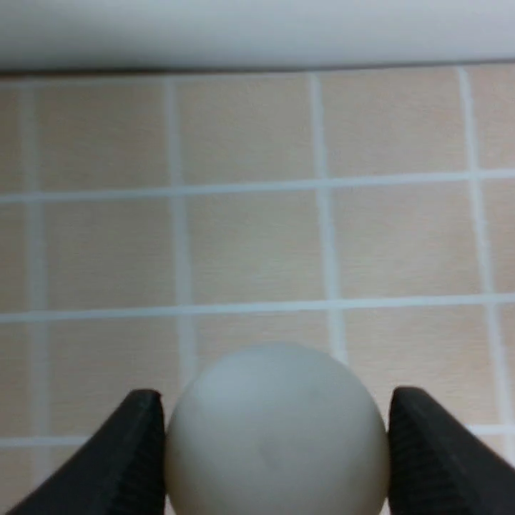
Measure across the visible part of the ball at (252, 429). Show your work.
Physical span ≈ 3.7 cm
Edge pixels: (167, 429), (384, 429)
Span in the image = 384 − 167 = 217 px
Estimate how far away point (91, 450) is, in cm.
9.2
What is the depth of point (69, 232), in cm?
20.9
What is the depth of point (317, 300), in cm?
20.1
